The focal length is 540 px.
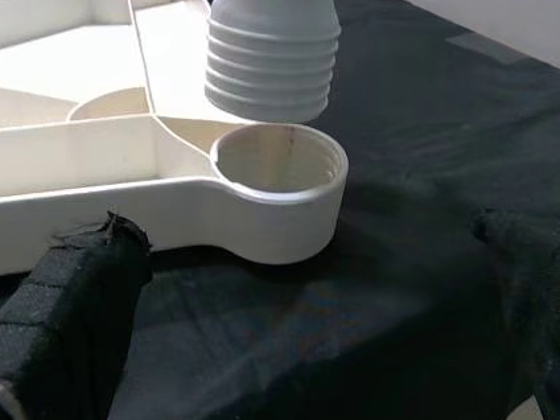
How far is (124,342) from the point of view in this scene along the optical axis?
9.1 cm

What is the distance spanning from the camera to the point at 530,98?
334 millimetres

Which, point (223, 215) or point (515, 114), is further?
point (515, 114)

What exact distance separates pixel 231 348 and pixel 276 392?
0.020 m

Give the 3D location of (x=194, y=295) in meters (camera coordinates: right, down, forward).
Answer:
(-0.030, 0.030, 0.190)

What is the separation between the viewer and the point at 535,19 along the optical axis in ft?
1.432

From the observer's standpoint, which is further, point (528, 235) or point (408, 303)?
point (408, 303)

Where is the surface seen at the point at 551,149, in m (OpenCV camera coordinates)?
(0.145, -0.032, 0.283)

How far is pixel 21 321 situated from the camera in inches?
2.63

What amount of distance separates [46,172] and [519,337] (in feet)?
0.641

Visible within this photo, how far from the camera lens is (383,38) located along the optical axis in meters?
0.400

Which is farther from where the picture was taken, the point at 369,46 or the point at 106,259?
the point at 369,46

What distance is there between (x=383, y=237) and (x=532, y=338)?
0.441 ft

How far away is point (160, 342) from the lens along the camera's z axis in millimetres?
173

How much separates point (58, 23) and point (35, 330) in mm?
376

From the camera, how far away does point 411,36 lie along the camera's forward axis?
1.343 feet

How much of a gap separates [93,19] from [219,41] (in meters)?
0.264

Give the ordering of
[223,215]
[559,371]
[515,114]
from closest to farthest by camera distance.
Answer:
[559,371], [223,215], [515,114]

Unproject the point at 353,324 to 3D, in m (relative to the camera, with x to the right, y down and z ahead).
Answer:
(0.025, 0.039, 0.185)

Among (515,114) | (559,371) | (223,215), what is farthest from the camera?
(515,114)

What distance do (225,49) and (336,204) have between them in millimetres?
71

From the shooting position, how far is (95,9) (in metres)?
0.394

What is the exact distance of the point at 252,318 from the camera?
0.184 metres
